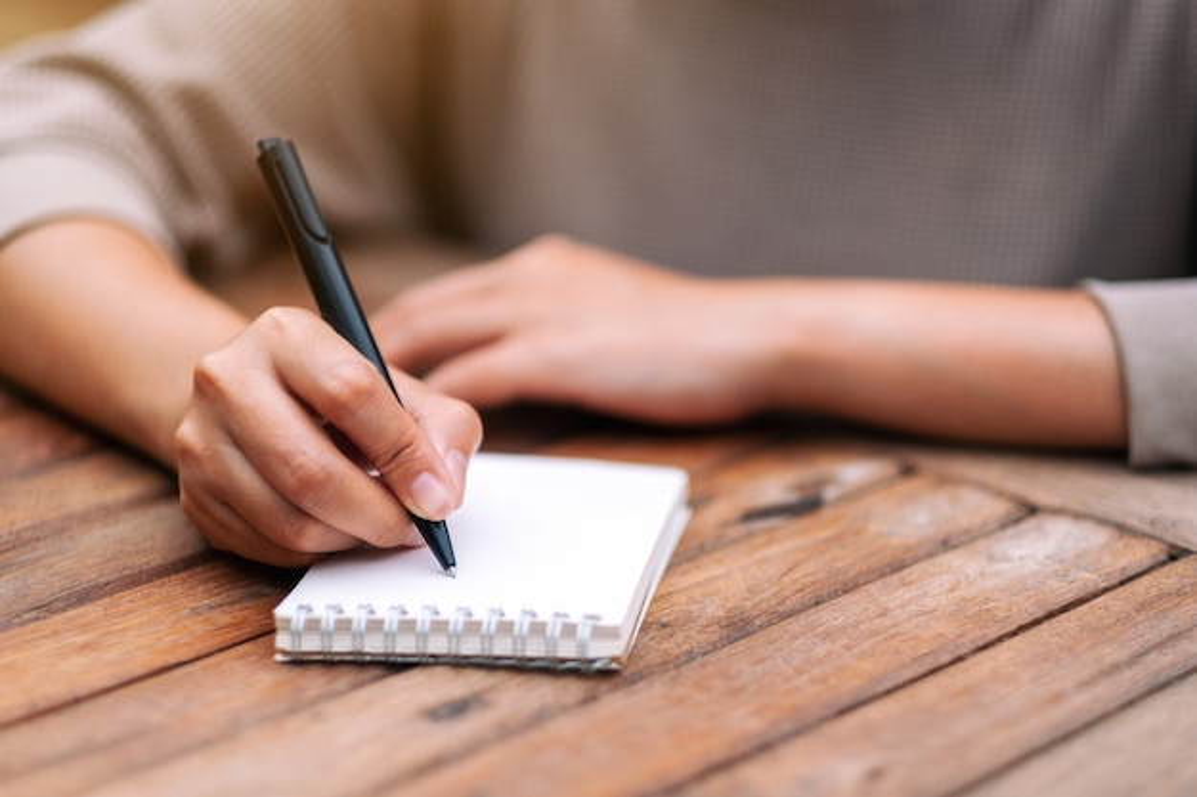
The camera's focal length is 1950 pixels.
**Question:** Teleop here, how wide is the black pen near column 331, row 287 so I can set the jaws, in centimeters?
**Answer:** It measures about 1.1 cm.

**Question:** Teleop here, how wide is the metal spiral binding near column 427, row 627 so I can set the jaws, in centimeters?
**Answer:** It measures about 1.2 cm.

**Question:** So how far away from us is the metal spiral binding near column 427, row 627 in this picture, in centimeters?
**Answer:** Its depth is about 51.1 cm.

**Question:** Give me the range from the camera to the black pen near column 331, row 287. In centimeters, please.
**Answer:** Somewhere near 57.4 cm.

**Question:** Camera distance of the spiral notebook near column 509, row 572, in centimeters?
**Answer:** 53.7 cm or so.

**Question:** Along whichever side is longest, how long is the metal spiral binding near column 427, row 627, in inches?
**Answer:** around 3.1 in

